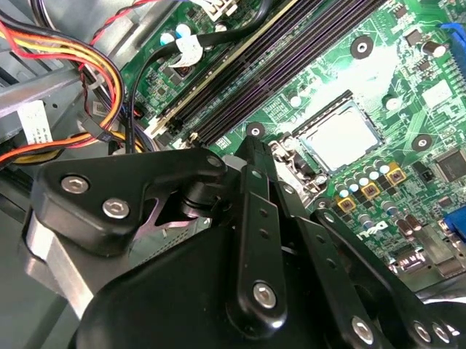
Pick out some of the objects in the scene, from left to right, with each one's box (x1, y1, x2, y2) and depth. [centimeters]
- multicolored wire bundle: [0, 0, 158, 169]; 11.1 cm
- black cable: [125, 0, 274, 153]; 13.8 cm
- green motherboard: [138, 0, 466, 277]; 17.3 cm
- black RAM slot: [169, 0, 326, 128]; 14.4 cm
- black RAM slot: [194, 0, 385, 145]; 14.7 cm
- blue connector: [444, 206, 466, 242]; 20.2 cm

